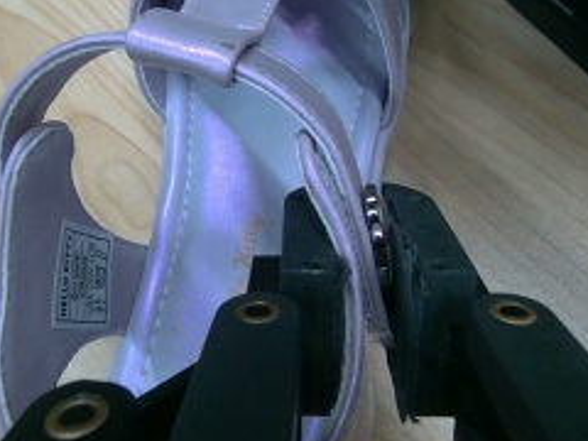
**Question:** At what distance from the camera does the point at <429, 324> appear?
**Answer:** Estimated at 75 mm.

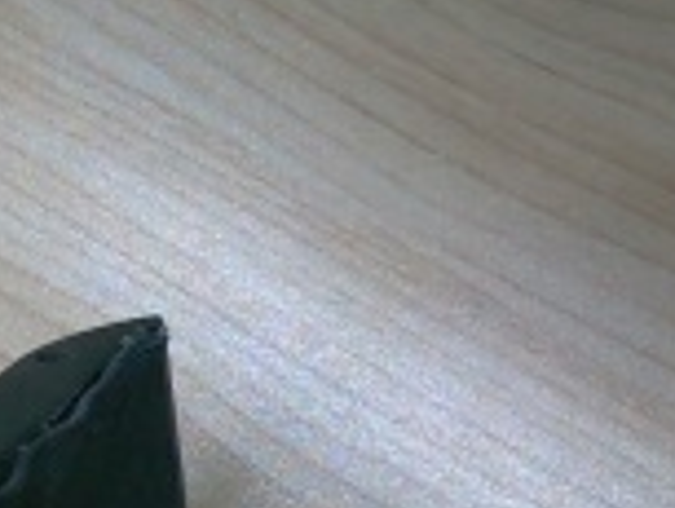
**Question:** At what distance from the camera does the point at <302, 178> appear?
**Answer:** Estimated at 121 mm.

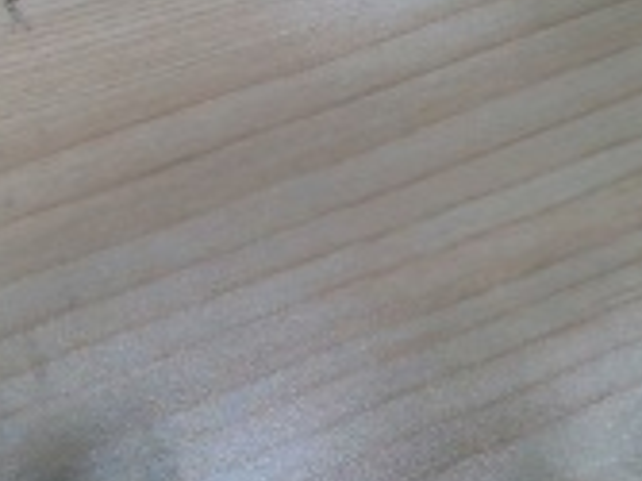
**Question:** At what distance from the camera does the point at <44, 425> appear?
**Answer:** Estimated at 116 mm.

